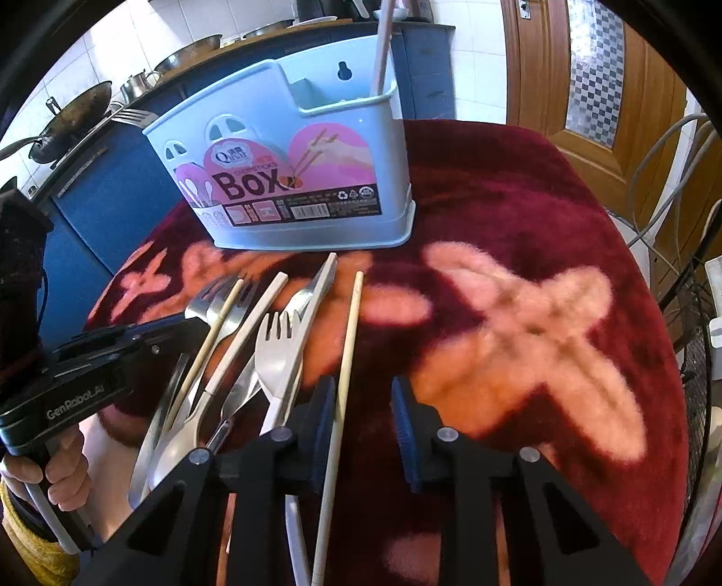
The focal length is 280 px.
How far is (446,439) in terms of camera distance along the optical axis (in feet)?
0.250

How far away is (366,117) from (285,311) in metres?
0.118

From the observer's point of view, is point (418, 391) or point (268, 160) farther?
point (268, 160)

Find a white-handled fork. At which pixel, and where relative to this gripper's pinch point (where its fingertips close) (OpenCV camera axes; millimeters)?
(278, 356), offset (-43, -14, 6)

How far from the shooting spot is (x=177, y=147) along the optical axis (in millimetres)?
141

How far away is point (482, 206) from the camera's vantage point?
200mm

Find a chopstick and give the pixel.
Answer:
(381, 50)

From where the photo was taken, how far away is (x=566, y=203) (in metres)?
0.190

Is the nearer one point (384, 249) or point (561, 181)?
point (384, 249)

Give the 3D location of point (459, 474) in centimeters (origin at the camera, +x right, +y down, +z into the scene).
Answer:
(2.6, 4.2, 6.1)

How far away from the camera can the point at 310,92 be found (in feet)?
0.485

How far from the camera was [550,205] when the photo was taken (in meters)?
0.191

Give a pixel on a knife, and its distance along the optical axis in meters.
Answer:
(316, 289), 0.149 meters

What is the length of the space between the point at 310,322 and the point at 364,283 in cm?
4.1

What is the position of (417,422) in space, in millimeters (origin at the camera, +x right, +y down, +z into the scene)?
(19, 37, 87)

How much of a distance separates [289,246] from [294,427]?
15.7 cm

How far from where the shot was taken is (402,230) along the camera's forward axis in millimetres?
186

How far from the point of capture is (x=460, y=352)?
0.422 feet

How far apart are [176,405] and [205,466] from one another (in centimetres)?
10.1

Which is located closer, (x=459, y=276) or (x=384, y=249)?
(x=459, y=276)
